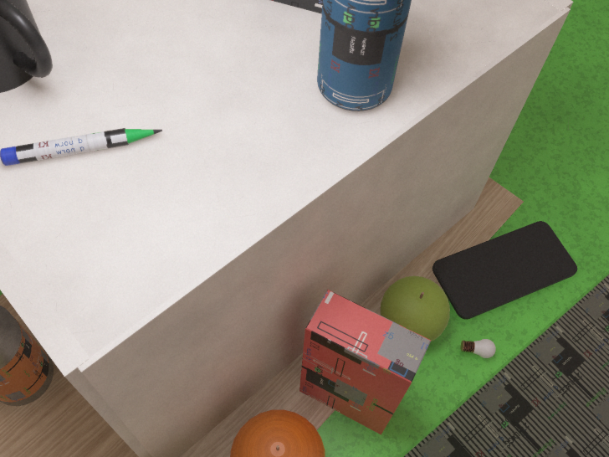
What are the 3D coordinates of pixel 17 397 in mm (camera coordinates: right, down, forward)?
(-268, 158, 621)

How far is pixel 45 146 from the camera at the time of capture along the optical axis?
42.0 centimetres

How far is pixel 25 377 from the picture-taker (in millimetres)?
601

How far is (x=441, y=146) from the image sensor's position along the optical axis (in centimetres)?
52.6

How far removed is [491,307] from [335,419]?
0.204 m

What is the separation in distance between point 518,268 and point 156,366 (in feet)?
1.460

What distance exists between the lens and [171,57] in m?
0.476

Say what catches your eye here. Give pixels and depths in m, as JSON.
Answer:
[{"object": "bulb", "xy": [479, 347], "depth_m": 0.670}, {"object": "box", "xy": [358, 361], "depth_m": 0.509}, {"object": "marker", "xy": [73, 145], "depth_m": 0.423}, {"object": "mug", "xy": [4, 43], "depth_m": 0.427}]

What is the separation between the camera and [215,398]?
572 mm

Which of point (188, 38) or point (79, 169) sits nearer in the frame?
point (79, 169)

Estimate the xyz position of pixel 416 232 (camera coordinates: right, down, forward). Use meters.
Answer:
(0.111, 0.004, 0.659)

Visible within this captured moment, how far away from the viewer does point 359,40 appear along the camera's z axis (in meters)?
0.397

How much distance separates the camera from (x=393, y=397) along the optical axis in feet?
1.754

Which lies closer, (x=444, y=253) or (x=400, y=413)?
(x=400, y=413)

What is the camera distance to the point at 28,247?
39.7 centimetres

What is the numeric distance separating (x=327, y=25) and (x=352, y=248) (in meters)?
0.202

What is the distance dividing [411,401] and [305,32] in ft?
1.219

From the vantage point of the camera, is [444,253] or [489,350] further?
[444,253]
